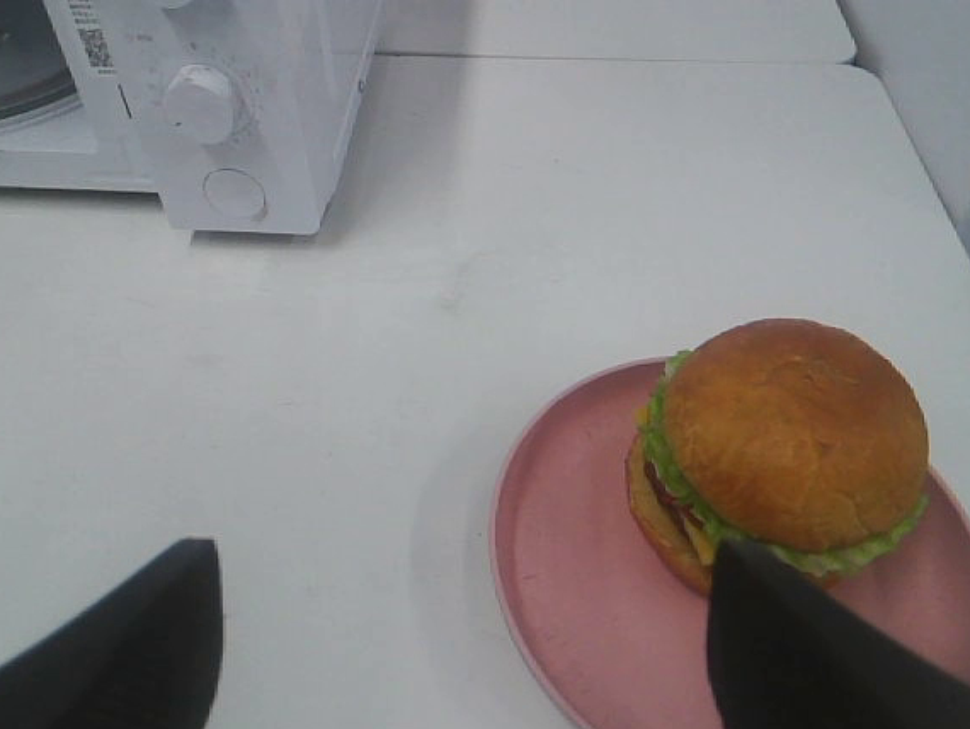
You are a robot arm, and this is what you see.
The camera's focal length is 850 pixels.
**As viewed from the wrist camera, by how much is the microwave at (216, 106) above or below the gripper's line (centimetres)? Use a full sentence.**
From the hand camera's perspective, the microwave is offset from the gripper centerline by 4.5 cm up.

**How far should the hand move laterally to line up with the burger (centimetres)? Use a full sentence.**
The side offset from the fingertips to the burger works out to 11.7 cm right.

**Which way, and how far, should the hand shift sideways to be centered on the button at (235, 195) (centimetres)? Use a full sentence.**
The off-center distance of the button at (235, 195) from the gripper centerline is 12.8 cm left.

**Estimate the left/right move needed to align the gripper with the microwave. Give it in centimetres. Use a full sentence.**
Compared with the fingertips, the microwave sits off to the side by 12.1 cm left.

